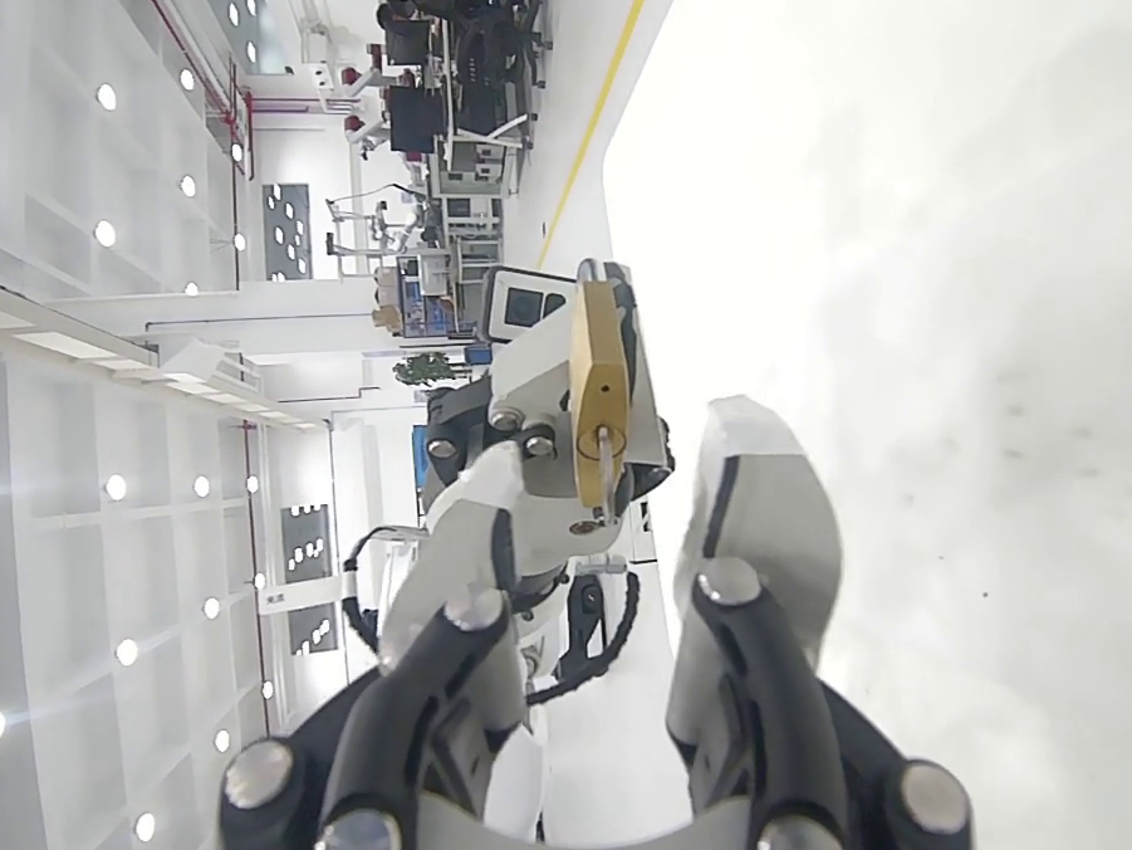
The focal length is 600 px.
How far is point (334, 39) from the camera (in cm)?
568.1
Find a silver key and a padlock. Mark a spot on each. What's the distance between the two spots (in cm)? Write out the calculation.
Silver key: pixel (608, 473), depth ~ 14.5 cm
Padlock: pixel (603, 367), depth ~ 12.7 cm
Gap across the image ~ 2.3 cm
Depth gap = 14.5 - 12.7 = 1.8 cm
Distance = sqrt(gap across the image**2 + depth gap**2) = sqrt(2.3**2 + 1.8**2) = 2.9 cm
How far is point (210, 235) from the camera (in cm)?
548.1
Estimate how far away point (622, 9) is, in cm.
260.3
